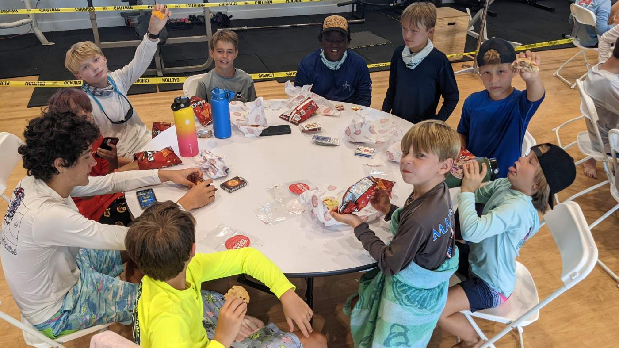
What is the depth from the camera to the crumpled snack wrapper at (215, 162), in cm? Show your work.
Edges: (199, 159), (229, 173)
True size across the line of sight ≈ 15.8 cm
Size in pixels = √((229 - 199)² + (173 - 159)²) = 33 px
Focal length ≈ 460 px
Distance from the camera = focal length · true size / size in pixels = 460 · 15.8 / 33 = 220.2 cm
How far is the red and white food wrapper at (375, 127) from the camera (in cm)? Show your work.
Edges: (344, 131), (399, 131)
True size across the line of sight ≈ 29.7 cm
Size in pixels = 399 - 344 = 55 px
Distance from the camera = focal length · true size / size in pixels = 460 · 29.7 / 55 = 248.4 cm
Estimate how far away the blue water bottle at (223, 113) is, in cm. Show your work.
Edges: (223, 88), (219, 138)
True size across the line of sight ≈ 26.6 cm
Size in pixels = √((223 - 219)² + (138 - 88)²) = 50 px
Distance from the camera = focal length · true size / size in pixels = 460 · 26.6 / 50 = 244.7 cm
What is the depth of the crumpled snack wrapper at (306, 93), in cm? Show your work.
Edges: (287, 101), (339, 110)
True size across the line of sight ≈ 33.6 cm
Size in pixels = √((339 - 287)² + (110 - 101)²) = 53 px
Distance from the camera = focal length · true size / size in pixels = 460 · 33.6 / 53 = 291.6 cm
